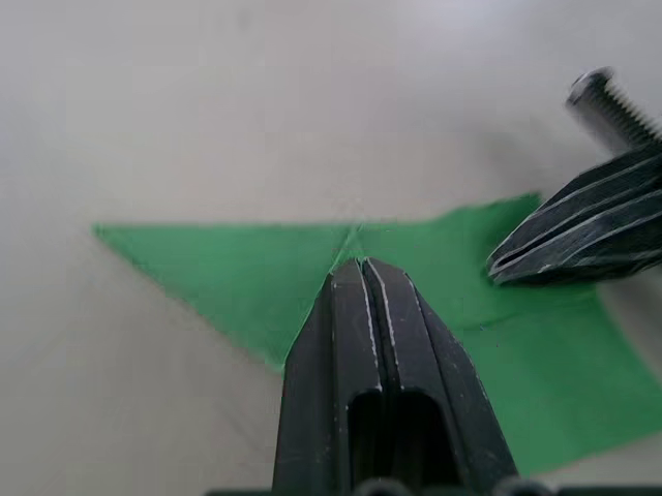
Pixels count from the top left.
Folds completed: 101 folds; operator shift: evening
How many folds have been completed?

101 folds

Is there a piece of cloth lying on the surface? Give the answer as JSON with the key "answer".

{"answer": "yes"}

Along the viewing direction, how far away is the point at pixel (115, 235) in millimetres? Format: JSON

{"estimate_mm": 104}

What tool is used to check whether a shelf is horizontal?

A spirit level

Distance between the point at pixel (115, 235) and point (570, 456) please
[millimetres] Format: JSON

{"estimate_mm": 128}

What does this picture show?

A dark gripper points at a piece of green cloth lying on a pale surface, with another dark, pointed object with pale lines at the right.

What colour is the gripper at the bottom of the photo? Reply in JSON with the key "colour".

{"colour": "black"}

